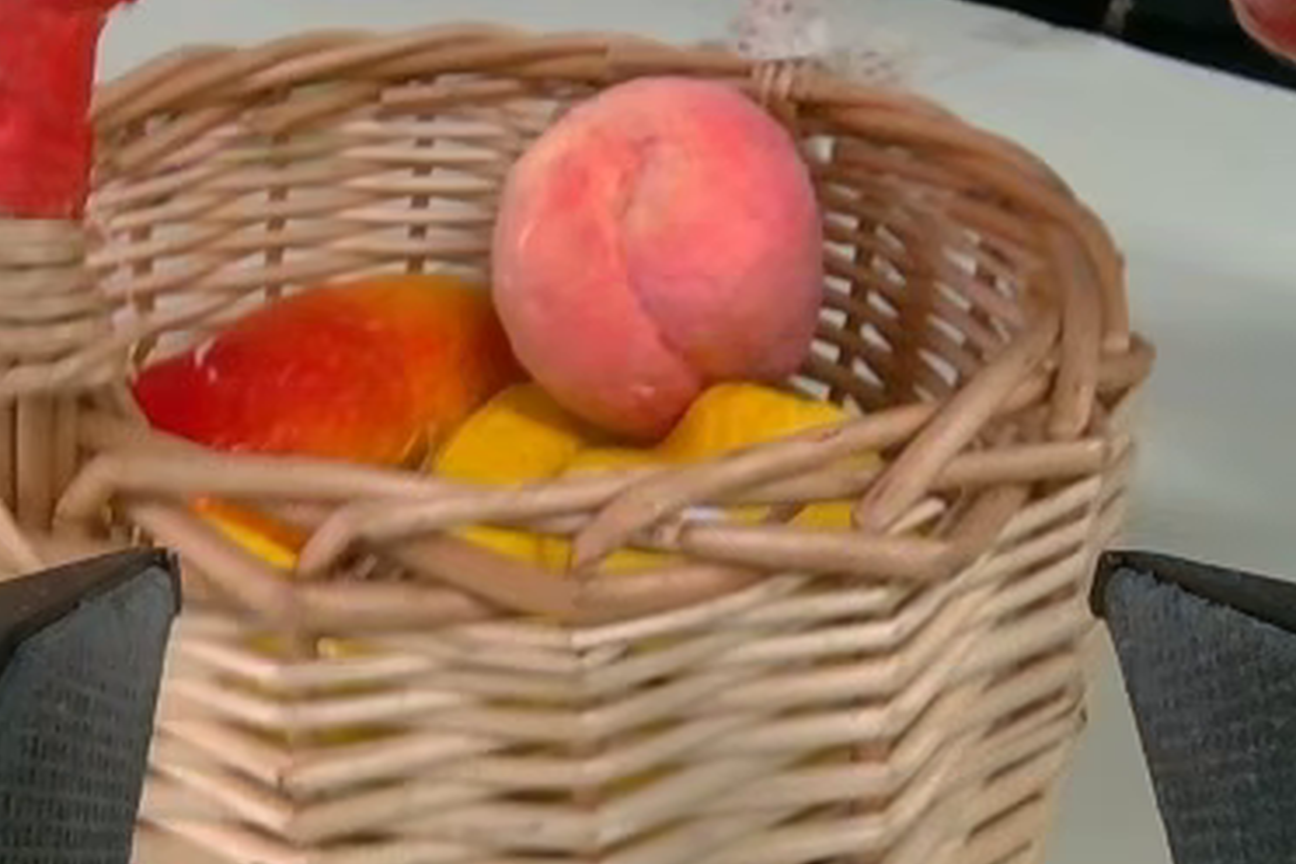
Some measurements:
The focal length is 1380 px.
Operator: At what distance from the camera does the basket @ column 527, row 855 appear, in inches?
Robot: About 6.1 in.
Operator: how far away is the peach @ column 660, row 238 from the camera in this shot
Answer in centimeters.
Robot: Around 24.6 cm.
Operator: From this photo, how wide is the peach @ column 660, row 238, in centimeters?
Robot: Probably around 6.2 cm.
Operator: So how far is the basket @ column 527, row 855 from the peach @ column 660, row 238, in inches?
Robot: It's about 5.0 in.
